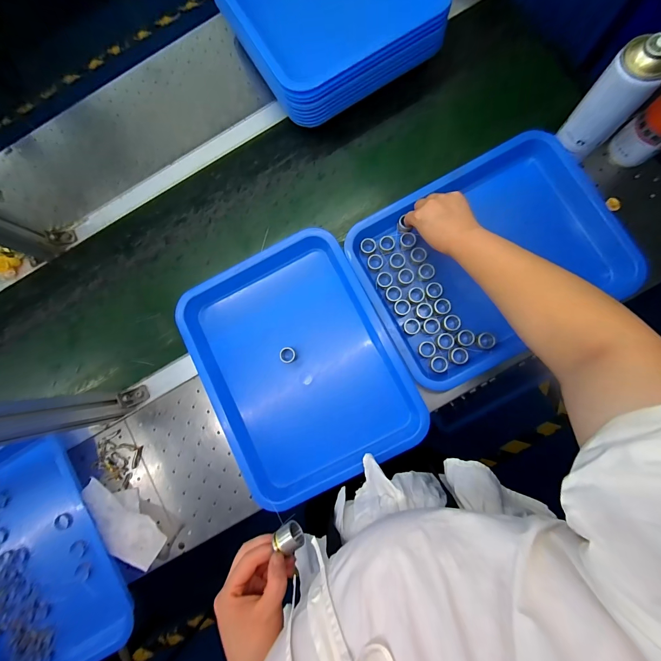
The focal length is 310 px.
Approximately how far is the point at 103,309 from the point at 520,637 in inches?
26.43

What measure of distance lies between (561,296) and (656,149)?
38.2 cm

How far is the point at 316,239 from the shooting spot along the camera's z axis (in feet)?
1.688

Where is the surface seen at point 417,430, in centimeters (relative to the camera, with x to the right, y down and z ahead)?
(13.0, 14.9, 46.4)

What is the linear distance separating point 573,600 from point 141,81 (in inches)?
36.48

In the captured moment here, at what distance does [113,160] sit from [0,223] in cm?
21.5

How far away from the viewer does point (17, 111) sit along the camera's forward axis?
1378 millimetres

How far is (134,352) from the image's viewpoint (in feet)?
1.793

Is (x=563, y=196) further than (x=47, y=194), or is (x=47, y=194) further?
(x=47, y=194)

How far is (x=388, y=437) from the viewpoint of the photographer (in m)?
0.487

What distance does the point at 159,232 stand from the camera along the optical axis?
0.569 metres

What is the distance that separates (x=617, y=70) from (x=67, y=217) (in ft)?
2.882

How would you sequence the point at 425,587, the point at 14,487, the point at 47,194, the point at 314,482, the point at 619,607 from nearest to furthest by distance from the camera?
the point at 619,607 → the point at 425,587 → the point at 314,482 → the point at 14,487 → the point at 47,194

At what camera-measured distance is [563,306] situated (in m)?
0.302

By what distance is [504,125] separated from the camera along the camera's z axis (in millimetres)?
544

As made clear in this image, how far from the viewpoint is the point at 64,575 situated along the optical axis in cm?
51.4

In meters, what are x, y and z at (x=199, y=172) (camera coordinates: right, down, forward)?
(-0.244, -0.295, 0.579)

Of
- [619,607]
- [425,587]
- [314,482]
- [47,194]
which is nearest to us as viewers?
[619,607]

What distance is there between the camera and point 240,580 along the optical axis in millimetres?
294

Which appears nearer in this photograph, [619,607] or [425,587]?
[619,607]

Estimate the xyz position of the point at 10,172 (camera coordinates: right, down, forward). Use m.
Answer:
(-0.634, -0.312, 0.614)

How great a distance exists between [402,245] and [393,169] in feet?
0.498

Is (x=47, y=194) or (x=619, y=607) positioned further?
(x=47, y=194)
